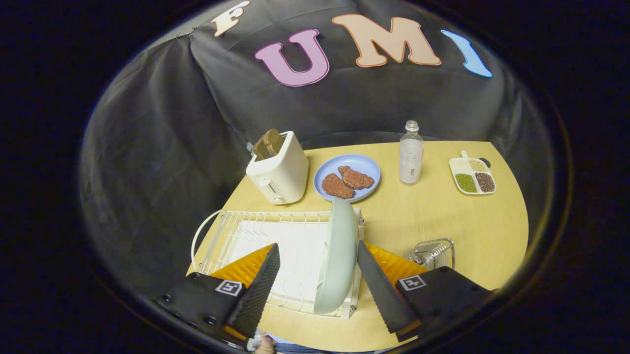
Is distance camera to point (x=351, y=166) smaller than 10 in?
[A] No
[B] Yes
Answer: [A] No
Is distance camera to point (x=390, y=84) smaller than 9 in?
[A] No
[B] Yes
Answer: [A] No
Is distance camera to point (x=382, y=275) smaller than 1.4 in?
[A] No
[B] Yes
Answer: [A] No
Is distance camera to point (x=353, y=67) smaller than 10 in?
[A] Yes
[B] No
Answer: [B] No
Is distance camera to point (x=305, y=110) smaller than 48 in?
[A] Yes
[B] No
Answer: [A] Yes
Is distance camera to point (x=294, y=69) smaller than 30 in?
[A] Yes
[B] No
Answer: [A] Yes
